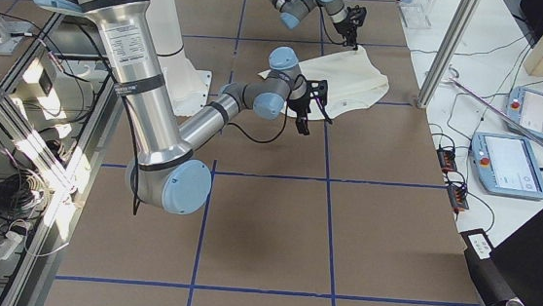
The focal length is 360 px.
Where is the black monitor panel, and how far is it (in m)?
(536, 256), 0.861 m
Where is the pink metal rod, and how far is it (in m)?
(512, 119), 1.502 m
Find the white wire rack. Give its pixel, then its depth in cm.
(416, 13), 200.9 cm
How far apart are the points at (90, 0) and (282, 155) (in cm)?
82.7
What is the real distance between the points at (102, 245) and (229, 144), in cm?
54.2
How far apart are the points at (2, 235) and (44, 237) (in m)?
0.193
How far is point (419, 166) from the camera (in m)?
1.270
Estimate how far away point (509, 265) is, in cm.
95.8
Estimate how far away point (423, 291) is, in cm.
101.3
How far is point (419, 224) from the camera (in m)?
1.136
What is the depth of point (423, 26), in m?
1.947
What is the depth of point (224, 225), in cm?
113.5
